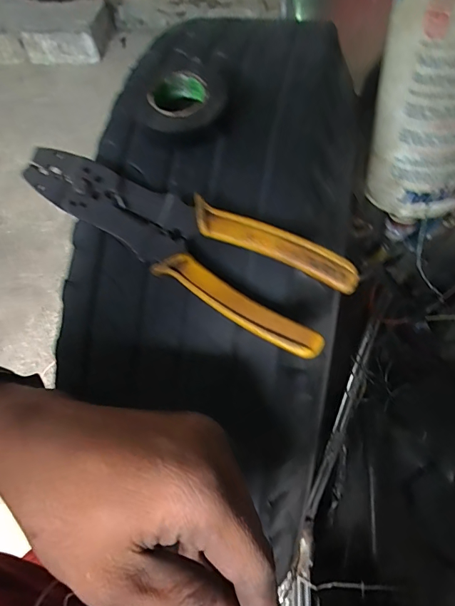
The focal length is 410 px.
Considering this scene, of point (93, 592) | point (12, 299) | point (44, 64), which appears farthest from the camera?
point (44, 64)

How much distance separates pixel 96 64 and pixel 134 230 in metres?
2.560

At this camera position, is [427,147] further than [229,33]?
No

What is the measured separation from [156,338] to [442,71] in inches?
9.66

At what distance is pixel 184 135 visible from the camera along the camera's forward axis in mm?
263

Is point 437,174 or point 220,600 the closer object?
point 220,600

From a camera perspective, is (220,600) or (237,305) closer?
(220,600)

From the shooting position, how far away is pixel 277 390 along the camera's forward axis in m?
0.243

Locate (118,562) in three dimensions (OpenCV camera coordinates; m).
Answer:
(-0.041, 0.098, 0.155)

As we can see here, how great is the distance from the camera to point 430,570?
691mm

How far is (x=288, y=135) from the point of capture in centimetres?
27.1

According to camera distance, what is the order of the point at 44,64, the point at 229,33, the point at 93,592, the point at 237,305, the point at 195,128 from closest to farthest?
the point at 93,592
the point at 237,305
the point at 195,128
the point at 229,33
the point at 44,64

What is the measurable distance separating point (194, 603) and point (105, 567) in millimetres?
40

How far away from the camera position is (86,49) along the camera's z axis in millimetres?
2192

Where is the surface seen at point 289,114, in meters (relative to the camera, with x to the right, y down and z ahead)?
(0.042, -0.130, 0.282)

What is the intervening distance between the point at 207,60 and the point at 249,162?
0.107 m

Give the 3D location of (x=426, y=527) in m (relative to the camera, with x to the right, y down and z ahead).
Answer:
(0.362, 0.408, 0.746)

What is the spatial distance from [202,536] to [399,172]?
290 millimetres

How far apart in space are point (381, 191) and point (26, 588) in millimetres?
418

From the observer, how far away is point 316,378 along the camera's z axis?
0.281 m

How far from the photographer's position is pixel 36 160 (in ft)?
0.902

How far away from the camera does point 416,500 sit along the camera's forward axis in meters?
0.770

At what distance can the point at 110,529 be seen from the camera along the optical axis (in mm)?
152
